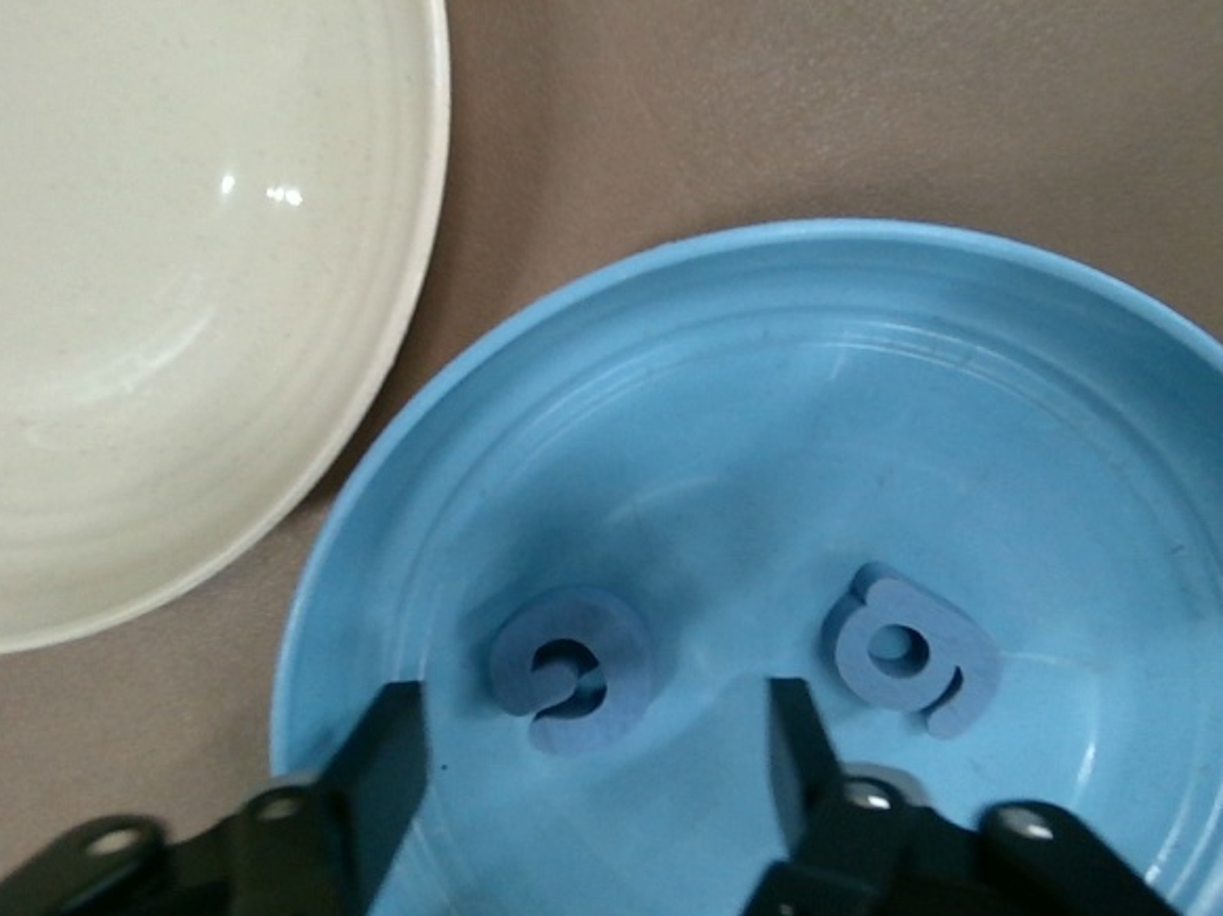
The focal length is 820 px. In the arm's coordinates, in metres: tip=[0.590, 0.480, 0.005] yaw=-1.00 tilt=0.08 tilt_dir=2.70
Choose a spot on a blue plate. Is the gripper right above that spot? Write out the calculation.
Blue plate: at (738, 417)
Going straight down, the gripper lands at: (594, 711)
Offset right in the picture ≈ 0.028 m
Offset up in the picture ≈ 0.060 m
Picture right, in the arm's axes = (cos(yaw), sin(yaw)) = (cos(-1.00), sin(-1.00)) = (0.540, -0.841)
Picture up, in the arm's axes = (-sin(yaw), cos(yaw)) = (0.841, 0.540)
Move = offset right × picture right + offset up × picture up = 0.028 × (0.540, -0.841) + 0.060 × (0.841, 0.540) = (0.066, 0.009) m
New position = tip + move = (0.590, 0.480) + (0.066, 0.009) = (0.656, 0.489) m
Distance to move = √(0.066² + 0.009²) = 0.067 m
Lined up (within 0.02 m)? 0.067 ≥ 0.02, so no
